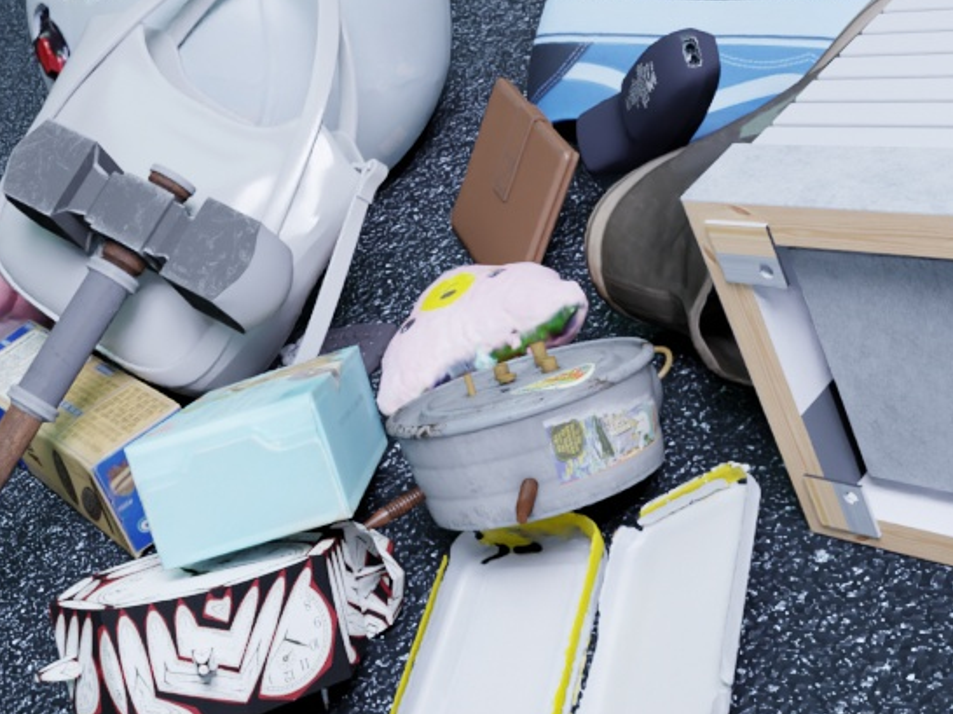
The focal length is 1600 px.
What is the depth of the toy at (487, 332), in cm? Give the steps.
Edges: (378, 386), (587, 298)
Physical size across the line of sight ≈ 10.3 cm
Size in the image = √((587 - 378)² + (386 - 298)²) = 227 px
Depth = focal length · physical size / size in the image = 1600 · 10.3 / 227 = 72.6 cm
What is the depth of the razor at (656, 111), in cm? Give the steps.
Edges: (588, 172), (717, 43)
Physical size across the line of sight ≈ 7.9 cm
Size in the image = √((717 - 588)² + (172 - 43)²) = 182 px
Depth = focal length · physical size / size in the image = 1600 · 7.9 / 182 = 69.5 cm
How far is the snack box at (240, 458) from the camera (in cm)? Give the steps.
Edges: (138, 497), (382, 418)
Physical size across the line of sight ≈ 10.5 cm
Size in the image = √((382 - 138)² + (497 - 418)²) = 256 px
Depth = focal length · physical size / size in the image = 1600 · 10.5 / 256 = 65.6 cm
